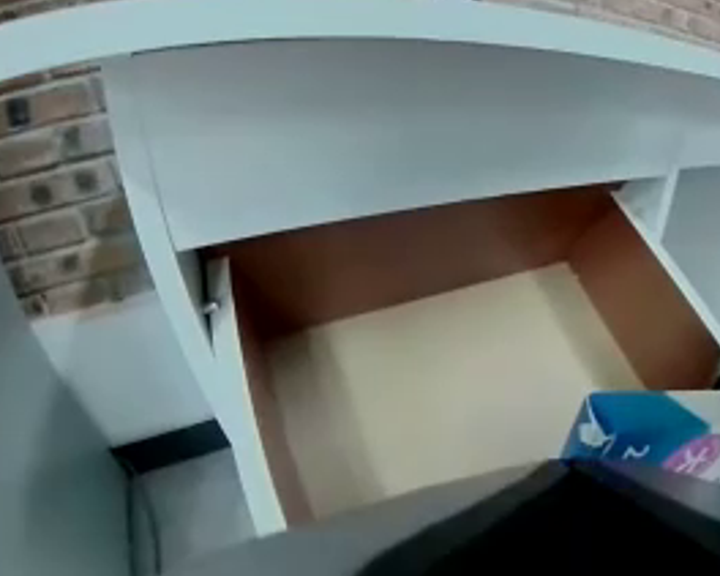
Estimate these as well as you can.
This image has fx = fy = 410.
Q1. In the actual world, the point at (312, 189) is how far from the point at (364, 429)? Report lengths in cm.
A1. 17.6 centimeters

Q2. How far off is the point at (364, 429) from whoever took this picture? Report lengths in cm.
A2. 29.4 centimeters

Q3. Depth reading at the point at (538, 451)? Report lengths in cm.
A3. 27.7 centimeters

